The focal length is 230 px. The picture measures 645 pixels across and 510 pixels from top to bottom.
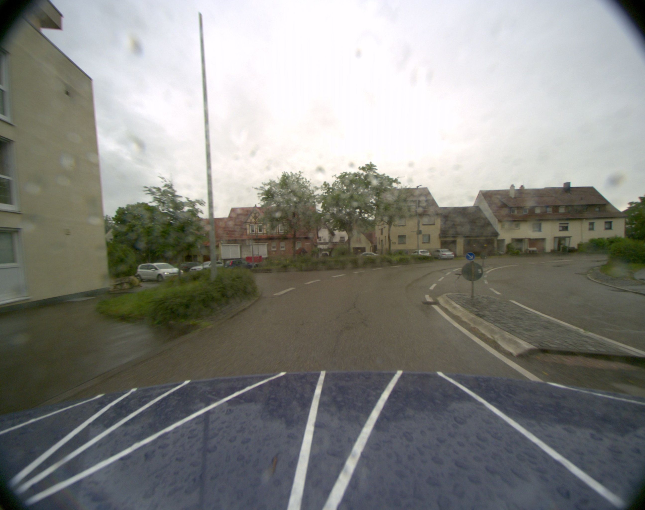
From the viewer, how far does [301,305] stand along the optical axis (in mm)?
7329

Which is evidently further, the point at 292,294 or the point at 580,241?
the point at 580,241

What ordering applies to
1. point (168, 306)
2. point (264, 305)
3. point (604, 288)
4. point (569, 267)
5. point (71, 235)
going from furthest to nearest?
point (569, 267)
point (604, 288)
point (71, 235)
point (264, 305)
point (168, 306)

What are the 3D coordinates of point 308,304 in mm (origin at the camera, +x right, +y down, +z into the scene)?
(-516, 1532, 7452)

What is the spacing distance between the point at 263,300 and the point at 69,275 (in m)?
7.95

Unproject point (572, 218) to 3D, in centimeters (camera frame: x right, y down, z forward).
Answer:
(3765, -593, 3422)

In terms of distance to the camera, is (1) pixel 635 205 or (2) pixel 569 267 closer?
(2) pixel 569 267

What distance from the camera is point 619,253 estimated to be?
16909mm

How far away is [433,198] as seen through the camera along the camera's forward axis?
37905 millimetres

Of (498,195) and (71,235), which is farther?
(498,195)

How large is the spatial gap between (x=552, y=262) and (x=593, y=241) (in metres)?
16.0

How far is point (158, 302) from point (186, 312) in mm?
2053

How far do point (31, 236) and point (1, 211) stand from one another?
3.23ft

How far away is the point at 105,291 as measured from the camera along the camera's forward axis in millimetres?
10721

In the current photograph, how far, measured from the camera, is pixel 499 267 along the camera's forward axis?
1965cm

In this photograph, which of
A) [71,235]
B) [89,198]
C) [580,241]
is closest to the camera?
[71,235]

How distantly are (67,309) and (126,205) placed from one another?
40541mm

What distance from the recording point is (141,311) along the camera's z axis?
18.9ft

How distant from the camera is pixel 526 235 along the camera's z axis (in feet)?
114

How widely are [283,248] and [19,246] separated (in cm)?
3025

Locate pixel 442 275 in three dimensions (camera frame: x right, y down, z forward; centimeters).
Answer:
(781, 121, 1490)

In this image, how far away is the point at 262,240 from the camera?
37285 mm

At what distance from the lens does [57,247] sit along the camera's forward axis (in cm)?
850
